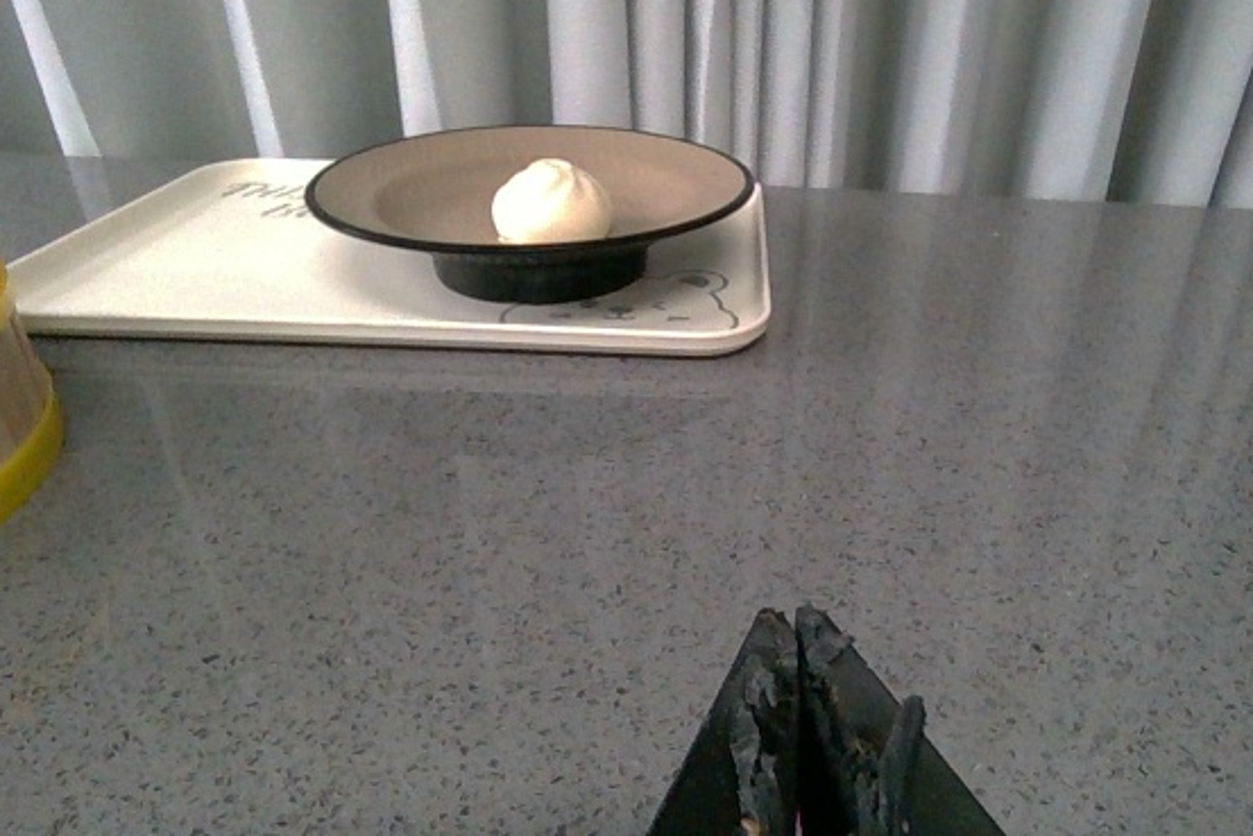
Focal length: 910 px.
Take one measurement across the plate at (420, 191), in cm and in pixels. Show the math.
Actual size ≈ 18.8 cm
Edge pixels: (316, 215), (726, 215)
Size in the image = 726 − 316 = 410 px
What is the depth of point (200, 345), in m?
0.41
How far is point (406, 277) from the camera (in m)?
0.48
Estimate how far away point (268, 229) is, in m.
0.55
